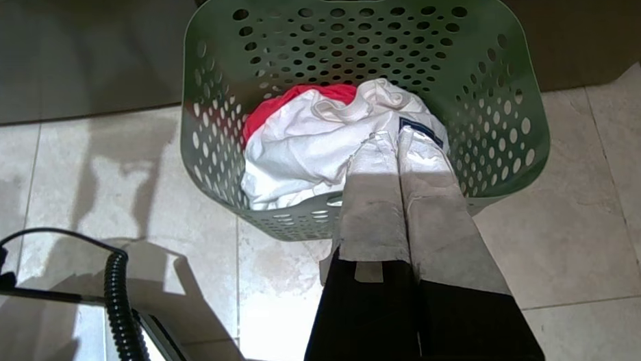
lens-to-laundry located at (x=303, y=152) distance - 631 millimetres.
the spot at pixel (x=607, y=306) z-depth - 704 millimetres.
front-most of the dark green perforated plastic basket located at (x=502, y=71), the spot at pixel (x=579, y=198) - The dark green perforated plastic basket located at (x=502, y=71).
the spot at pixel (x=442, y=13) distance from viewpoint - 559 millimetres.
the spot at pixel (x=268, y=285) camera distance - 721 millimetres.
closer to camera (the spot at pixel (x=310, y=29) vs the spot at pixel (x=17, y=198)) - The spot at pixel (x=310, y=29).
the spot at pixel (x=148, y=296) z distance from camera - 722 millimetres.
